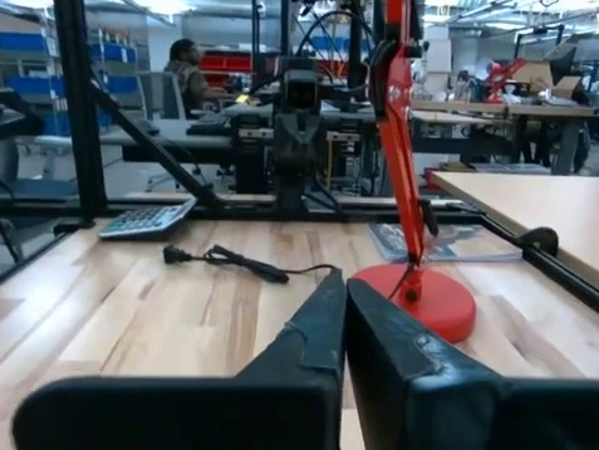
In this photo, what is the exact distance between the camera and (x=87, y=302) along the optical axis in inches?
18.53

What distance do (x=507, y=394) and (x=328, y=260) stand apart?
1.865 ft

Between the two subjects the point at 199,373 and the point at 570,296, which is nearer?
the point at 199,373

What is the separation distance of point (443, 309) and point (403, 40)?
272 millimetres

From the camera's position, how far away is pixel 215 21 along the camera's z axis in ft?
13.34

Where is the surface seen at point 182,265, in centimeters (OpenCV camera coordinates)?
(-16.3, 5.7, 57.2)

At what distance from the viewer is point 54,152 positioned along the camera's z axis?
1.97 m

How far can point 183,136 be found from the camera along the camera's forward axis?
1161mm

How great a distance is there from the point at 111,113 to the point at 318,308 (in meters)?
0.72

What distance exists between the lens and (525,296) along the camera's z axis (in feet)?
1.70

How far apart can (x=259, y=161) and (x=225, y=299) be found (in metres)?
0.70

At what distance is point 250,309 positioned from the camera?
0.47 meters

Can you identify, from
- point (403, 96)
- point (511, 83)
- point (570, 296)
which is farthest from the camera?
point (511, 83)

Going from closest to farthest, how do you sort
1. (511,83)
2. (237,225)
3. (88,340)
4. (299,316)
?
(299,316) → (88,340) → (237,225) → (511,83)

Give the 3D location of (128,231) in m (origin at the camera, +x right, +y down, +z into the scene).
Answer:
(-0.269, 0.011, 0.644)

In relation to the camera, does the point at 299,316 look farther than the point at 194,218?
No

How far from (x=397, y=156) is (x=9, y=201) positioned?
77.5 cm

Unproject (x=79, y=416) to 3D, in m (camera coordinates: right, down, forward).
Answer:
(-0.019, 0.017, 0.035)

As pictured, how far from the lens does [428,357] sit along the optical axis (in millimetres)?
64

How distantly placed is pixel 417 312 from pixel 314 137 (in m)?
0.28

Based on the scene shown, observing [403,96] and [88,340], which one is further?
[88,340]

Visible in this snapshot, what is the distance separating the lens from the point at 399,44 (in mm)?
296

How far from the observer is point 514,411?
3.4cm
